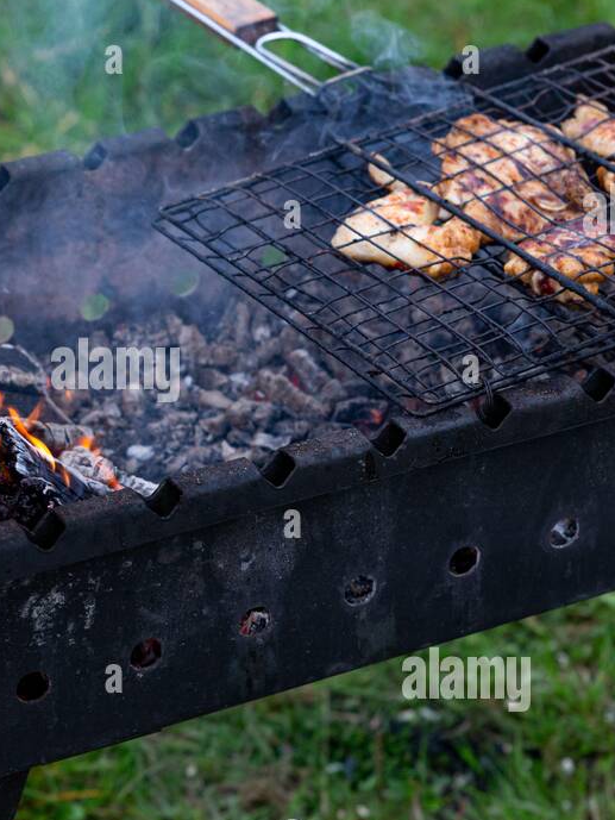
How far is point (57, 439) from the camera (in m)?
2.791
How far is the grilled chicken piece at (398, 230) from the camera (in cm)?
276.8
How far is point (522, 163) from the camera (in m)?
2.943
